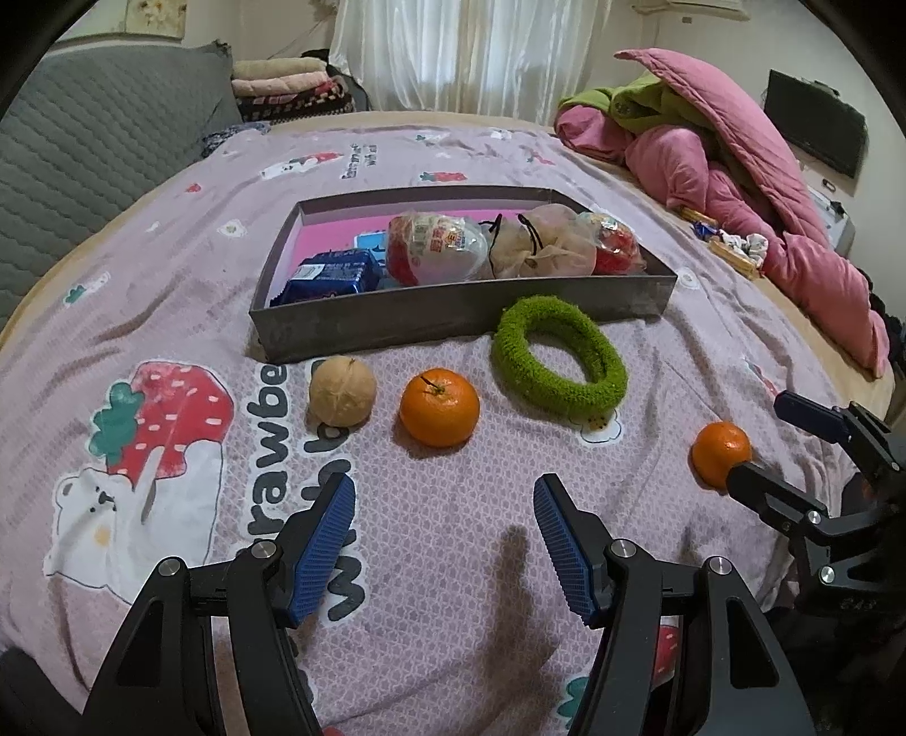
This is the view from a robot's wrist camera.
Input: Check whether the width of the walnut at 342,390 is under 0.07m. Answer yes or no.
Output: Yes
Input: The tray at 453,317 to the walnut at 342,390, how far in metres?
Output: About 0.083m
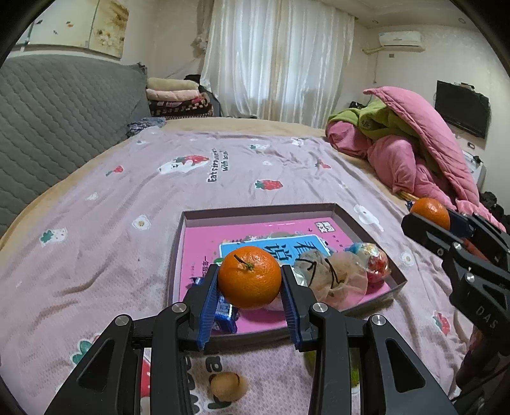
Input: Check whether the width of the orange at 250,281 is under 0.07m. Answer yes or no.
Output: Yes
Input: The strawberry-print blanket at 127,223 to the orange at 250,281, how far in metres?
Output: About 0.308m
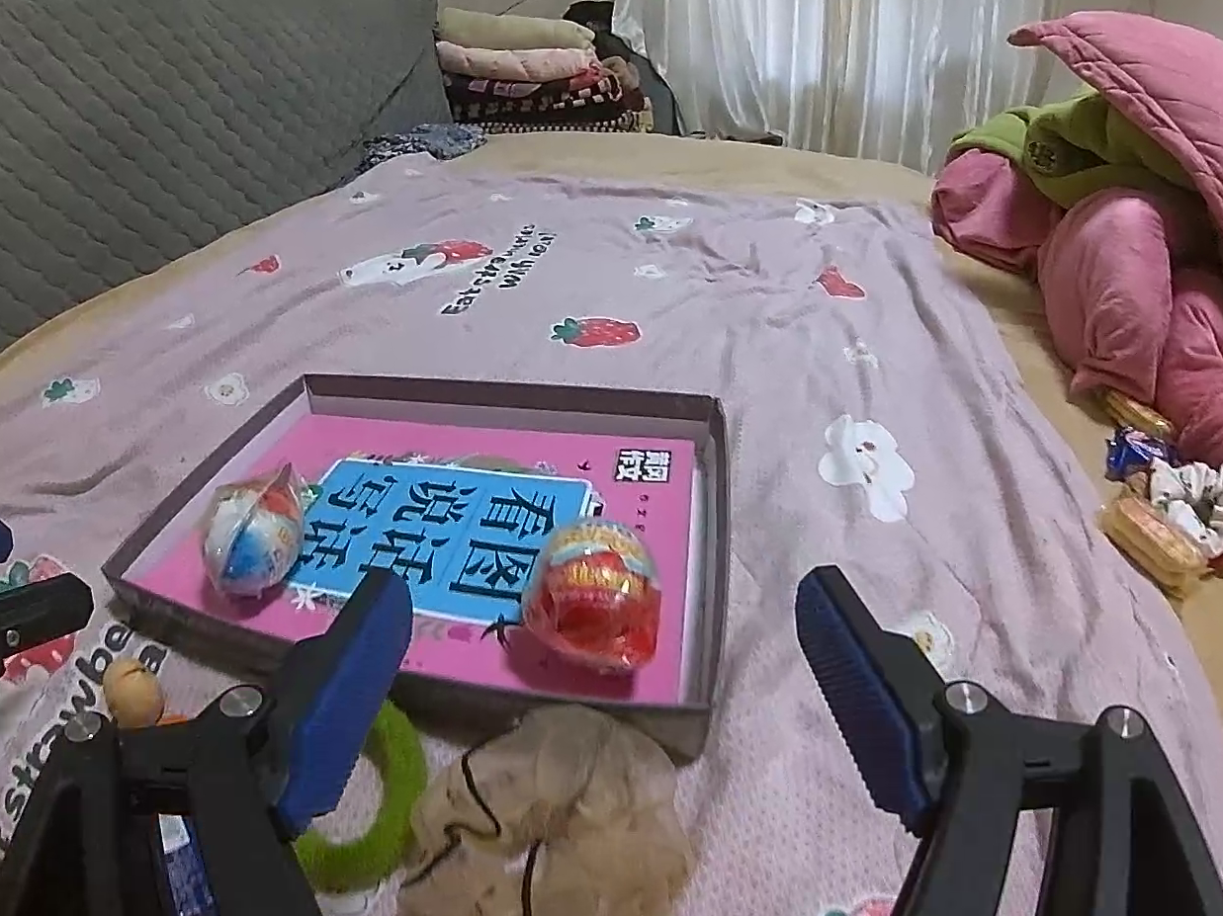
Input: The walnut at 132,694 to the beige scrunchie at 556,830, how far in metres?
Output: About 0.199m
